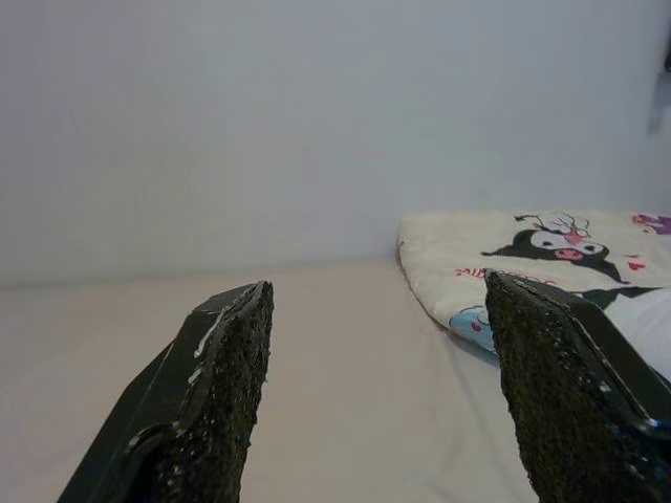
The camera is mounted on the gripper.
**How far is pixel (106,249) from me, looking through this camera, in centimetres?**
85.7

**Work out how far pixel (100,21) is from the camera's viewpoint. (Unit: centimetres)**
79.0

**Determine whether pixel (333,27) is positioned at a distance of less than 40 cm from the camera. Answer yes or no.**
no

